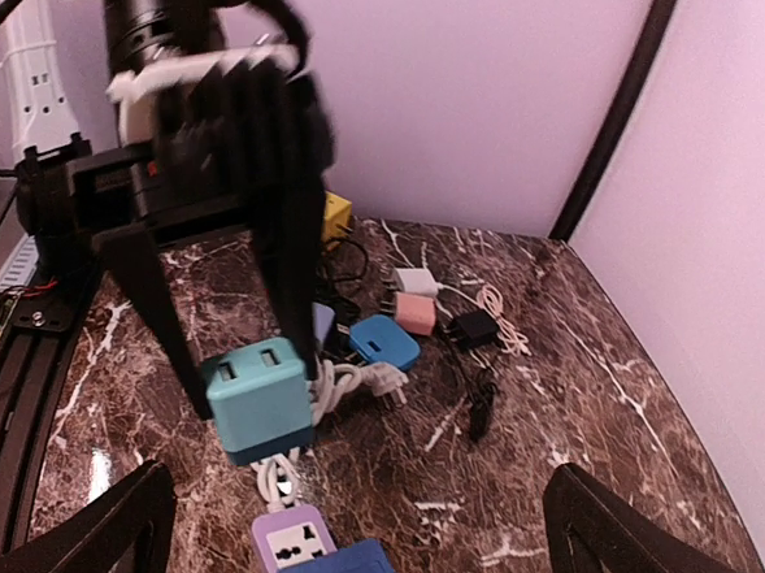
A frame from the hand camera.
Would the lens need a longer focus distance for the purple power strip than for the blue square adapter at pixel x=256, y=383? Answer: Yes.
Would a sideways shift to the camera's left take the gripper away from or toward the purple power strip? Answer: Toward.
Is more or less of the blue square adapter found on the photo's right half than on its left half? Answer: Less.
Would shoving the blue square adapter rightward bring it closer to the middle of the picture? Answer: Yes.
